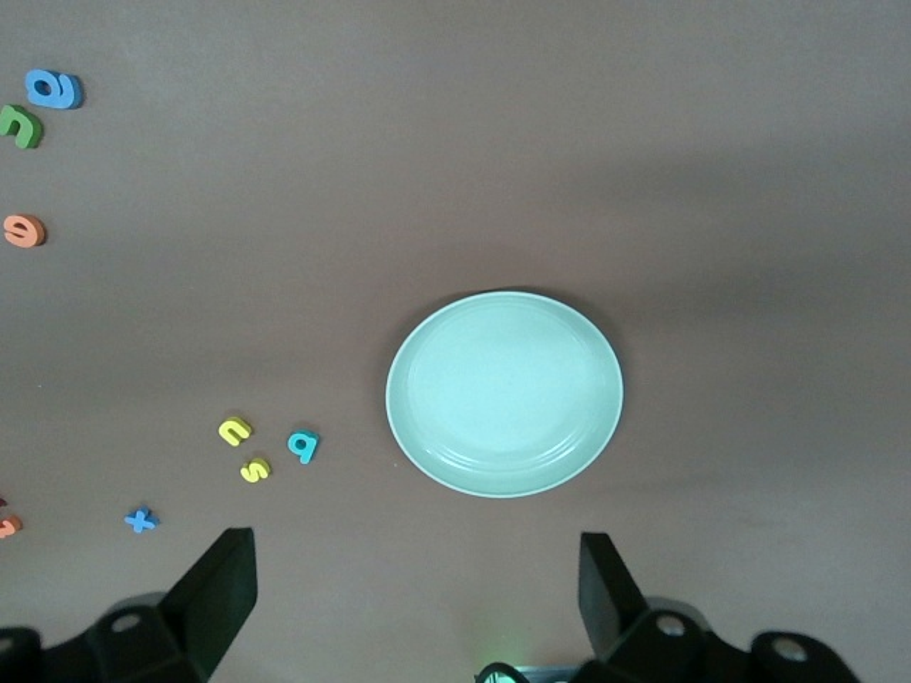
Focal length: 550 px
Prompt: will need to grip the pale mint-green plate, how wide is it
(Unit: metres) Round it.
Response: 0.20

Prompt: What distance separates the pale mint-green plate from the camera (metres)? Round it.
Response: 0.48

